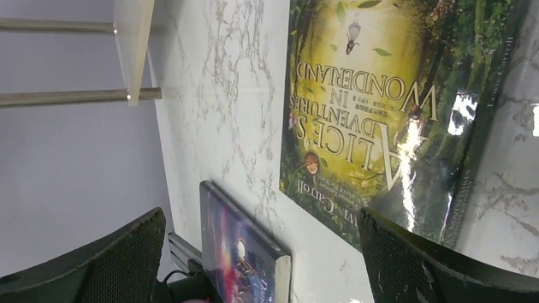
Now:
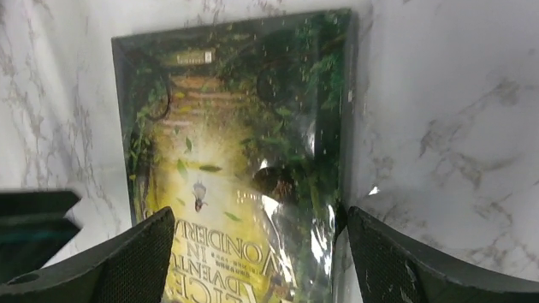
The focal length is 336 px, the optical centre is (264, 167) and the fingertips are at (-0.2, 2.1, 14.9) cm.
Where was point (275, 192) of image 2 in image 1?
[434, 13]
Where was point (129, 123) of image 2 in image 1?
out of view
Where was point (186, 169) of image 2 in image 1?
[345, 10]
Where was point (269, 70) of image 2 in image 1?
out of view
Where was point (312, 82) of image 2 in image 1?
out of view
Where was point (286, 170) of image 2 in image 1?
out of view
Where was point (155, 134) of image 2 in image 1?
out of view
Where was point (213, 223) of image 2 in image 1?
[361, 63]
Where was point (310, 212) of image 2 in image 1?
[470, 28]
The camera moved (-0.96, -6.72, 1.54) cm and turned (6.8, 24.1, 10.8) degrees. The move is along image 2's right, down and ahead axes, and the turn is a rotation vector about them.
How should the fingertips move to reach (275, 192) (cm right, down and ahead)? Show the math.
Match in image 1: (434, 13)
Lens distortion: small
Without the rotation = (434, 13) rotated by (-6.8, -24.1, -10.8) degrees = (254, 58)
Disparity in y = 58 - 192 = -134 px
Pixels from centre = 58 - 167 = -109 px
Depth = (focal length · move down - pixels from centre · move ahead) / disparity = (336 · (-6.72) - (-109) · 1.54) / (-134) = (-2257.92 - (-167.86)) / (-134) = -2090.06 / (-134) = 15.6 cm
Right of the camera = (x - centre x) · depth / focal length = (275 - 264) · 15.6 / 336 = 0.5 cm
Down from the camera = (y - centre y) · depth / focal length = (192 - 167) · 15.6 / 336 = 1.2 cm
From the fingertips = (right, down, depth) - fingertips = (0.5, 1.2, 15.6) - (-0.2, 2.1, 14.9) = (0.7, -0.9, 0.7) cm
Between the fingers? maybe
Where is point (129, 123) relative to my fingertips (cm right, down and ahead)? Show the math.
Match in image 1: out of view, so can't triangulate
Depth by eye ≈ 20.6 cm
Right of the camera = (x - centre x) · depth / focal length = (129 - 264) · 20.6 / 336 = -8.3 cm
Down from the camera = (y - centre y) · depth / focal length = (123 - 167) · 20.6 / 336 = -2.7 cm
From the fingertips = (right, down, depth) - fingertips = (-8.3, -2.7, 20.6) - (-0.2, 2.1, 14.9) = (-8.1, -4.8, 5.7) cm
Between the fingers? no
